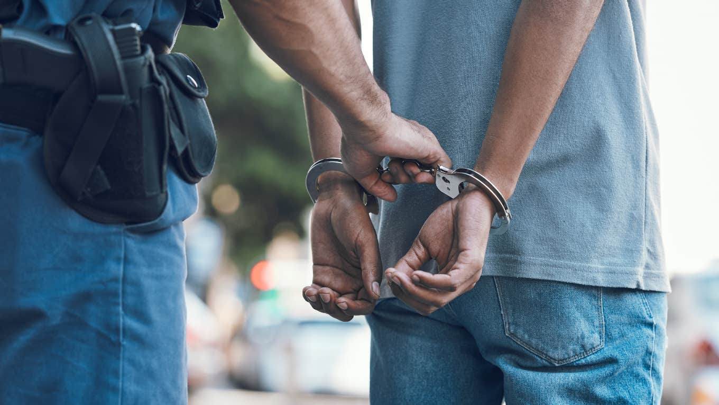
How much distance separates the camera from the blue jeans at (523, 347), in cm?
approximately 130.0 cm
